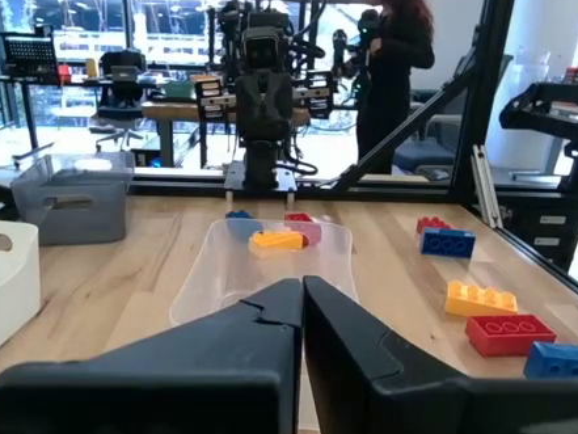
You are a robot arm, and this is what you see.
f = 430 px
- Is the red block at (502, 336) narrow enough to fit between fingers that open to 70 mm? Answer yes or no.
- Yes
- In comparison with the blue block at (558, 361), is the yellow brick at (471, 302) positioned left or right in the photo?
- Left
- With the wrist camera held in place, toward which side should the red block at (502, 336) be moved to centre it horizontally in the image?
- Left
